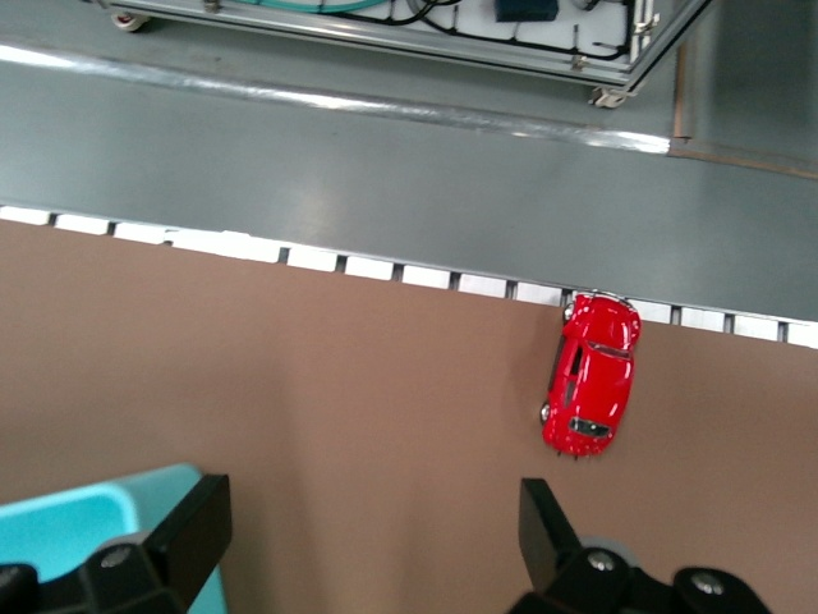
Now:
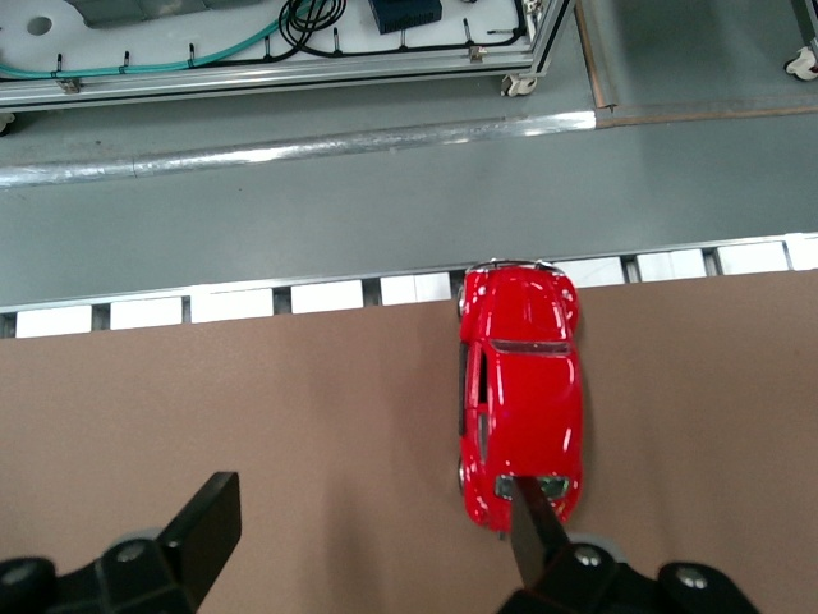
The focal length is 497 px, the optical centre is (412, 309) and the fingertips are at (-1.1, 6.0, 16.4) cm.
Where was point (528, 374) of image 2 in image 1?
[603, 365]
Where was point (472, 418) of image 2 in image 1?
[562, 382]
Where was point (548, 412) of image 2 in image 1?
[609, 390]
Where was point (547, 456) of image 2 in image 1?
[601, 415]
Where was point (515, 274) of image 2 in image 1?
[608, 304]
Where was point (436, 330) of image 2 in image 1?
[546, 324]
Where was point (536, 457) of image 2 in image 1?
[594, 413]
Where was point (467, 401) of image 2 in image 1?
[559, 370]
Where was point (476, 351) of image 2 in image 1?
[574, 343]
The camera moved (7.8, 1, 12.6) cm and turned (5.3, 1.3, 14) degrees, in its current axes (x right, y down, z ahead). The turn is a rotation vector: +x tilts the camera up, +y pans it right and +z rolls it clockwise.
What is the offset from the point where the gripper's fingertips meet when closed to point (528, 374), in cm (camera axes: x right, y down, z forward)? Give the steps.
In image 1: (603, 365)
Lens distortion: small
Without the rotation = (603, 365) rotated by (-5.3, -1.3, -14) degrees = (606, 364)
Parallax in x = 606 - 528 = 78 px
Pixels from centre = 606 - 412 = 194 px
Depth = (focal length * move right - pixels from centre * move ahead) / parallax = (497 * 7.8 - 194 * 12.6) / 78 = (3876.6 - 2444.4) / 78 = 1432.2 / 78 = 18.4 cm
Right of the camera = (x - centre x) * depth / focal length = (528 - 412) * 18.4 / 497 = 4.3 cm
Down from the camera = (y - centre y) * depth / focal length = (374 - 309) * 18.4 / 497 = 2.4 cm
From the fingertips = (right, down, depth) - fingertips = (4.3, 2.4, 18.4) - (-1.1, 6.0, 16.4) = (5.4, -3.6, 2.0) cm
Between the fingers? no
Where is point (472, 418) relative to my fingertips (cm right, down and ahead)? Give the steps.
In image 1: (562, 382)
Lens distortion: small
Without the rotation = (562, 382) rotated by (-5.3, -1.3, -14) degrees = (571, 391)
Parallax in x = 571 - 472 = 99 px
Pixels from centre = 571 - 412 = 159 px
Depth = (focal length * move right - pixels from centre * move ahead) / parallax = (497 * 7.8 - 159 * 12.6) / 99 = (3876.6 - 2003.4) / 99 = 1873.2 / 99 = 18.9 cm
Right of the camera = (x - centre x) * depth / focal length = (472 - 412) * 18.9 / 497 = 2.3 cm
Down from the camera = (y - centre y) * depth / focal length = (418 - 309) * 18.9 / 497 = 4.1 cm
From the fingertips = (right, down, depth) - fingertips = (2.3, 4.1, 18.9) - (-1.1, 6.0, 16.4) = (3.4, -1.9, 2.5) cm
Between the fingers? no
